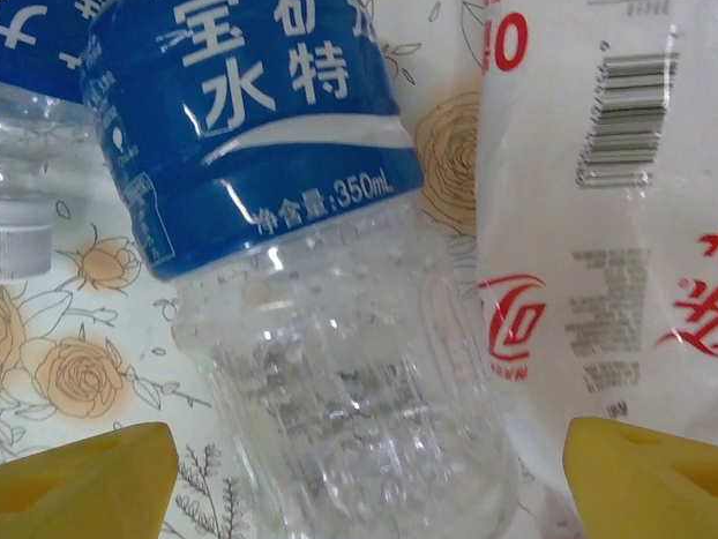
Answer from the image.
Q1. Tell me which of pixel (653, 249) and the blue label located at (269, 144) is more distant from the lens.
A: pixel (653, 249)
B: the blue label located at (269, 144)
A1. A

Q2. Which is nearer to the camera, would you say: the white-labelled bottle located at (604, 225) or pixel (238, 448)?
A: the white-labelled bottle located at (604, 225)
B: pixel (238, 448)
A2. A

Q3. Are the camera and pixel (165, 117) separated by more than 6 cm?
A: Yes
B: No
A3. A

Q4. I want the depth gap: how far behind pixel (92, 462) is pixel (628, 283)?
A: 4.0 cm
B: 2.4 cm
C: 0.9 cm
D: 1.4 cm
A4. A

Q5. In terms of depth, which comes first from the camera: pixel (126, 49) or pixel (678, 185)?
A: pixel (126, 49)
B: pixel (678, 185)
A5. A

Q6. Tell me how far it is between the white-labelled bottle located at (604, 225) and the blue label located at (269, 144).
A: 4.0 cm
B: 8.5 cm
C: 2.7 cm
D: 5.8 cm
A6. B

